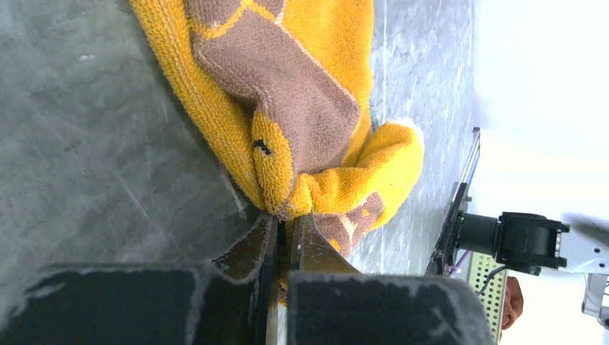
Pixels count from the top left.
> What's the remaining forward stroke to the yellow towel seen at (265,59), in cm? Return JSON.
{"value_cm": 3.0}
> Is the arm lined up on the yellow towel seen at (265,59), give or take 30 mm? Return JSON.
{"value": false}
